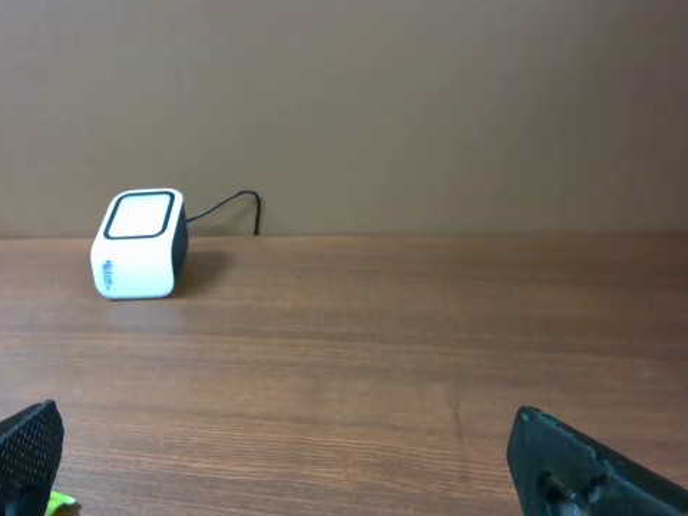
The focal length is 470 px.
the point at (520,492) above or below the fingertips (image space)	below
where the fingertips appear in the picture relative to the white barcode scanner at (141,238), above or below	below
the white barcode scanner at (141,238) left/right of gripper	left
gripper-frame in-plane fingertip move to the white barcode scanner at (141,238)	left: 16 cm, down: 12 cm
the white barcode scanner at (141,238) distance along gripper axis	39 cm
